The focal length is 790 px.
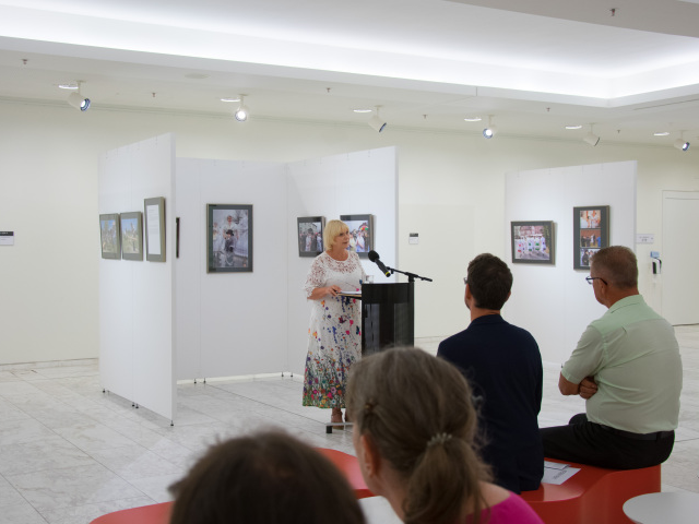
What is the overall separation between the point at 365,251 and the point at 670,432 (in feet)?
14.6

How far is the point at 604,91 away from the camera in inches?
420

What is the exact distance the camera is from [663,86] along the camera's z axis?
1004 centimetres

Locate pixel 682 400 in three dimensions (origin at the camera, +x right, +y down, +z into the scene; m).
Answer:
(3.57, 1.48, 8.40)

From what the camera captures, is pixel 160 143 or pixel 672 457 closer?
pixel 672 457

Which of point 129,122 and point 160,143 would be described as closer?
point 160,143

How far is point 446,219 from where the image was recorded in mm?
13106

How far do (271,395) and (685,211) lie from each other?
10.5 meters

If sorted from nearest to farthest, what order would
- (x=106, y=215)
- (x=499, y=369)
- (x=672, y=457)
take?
1. (x=499, y=369)
2. (x=672, y=457)
3. (x=106, y=215)

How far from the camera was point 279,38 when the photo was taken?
28.0 feet

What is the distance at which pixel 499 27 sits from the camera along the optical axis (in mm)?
8044

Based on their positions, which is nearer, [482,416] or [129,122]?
[482,416]

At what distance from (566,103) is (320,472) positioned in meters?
10.0

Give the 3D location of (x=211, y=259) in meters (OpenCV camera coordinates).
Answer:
(-1.63, -0.03, 9.34)

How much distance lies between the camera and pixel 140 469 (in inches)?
236

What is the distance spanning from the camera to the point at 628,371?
402 cm

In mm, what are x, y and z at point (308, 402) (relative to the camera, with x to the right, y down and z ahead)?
(-374, 1283, 7204)

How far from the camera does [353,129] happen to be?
1234 cm

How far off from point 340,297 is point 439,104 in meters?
4.05

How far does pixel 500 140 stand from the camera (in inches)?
538

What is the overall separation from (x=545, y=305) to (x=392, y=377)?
9.59 m

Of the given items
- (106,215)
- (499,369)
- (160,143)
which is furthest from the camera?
(106,215)

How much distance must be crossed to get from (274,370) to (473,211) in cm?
523
